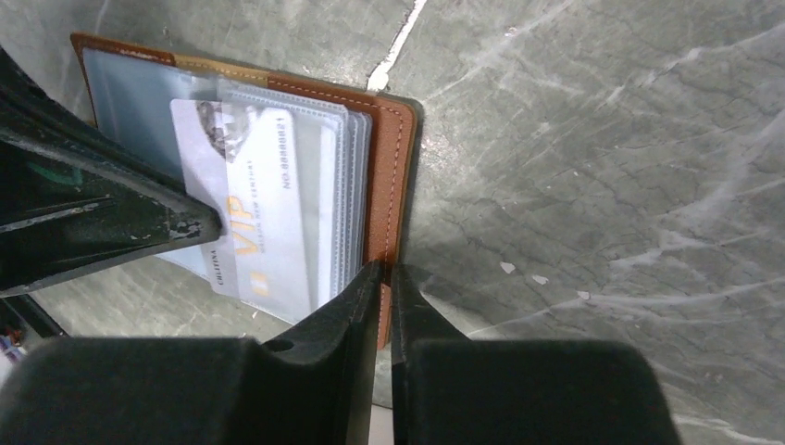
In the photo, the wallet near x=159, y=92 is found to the left of the gripper.
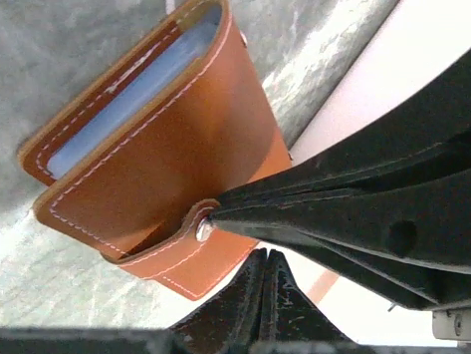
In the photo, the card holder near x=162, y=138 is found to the left of the gripper.
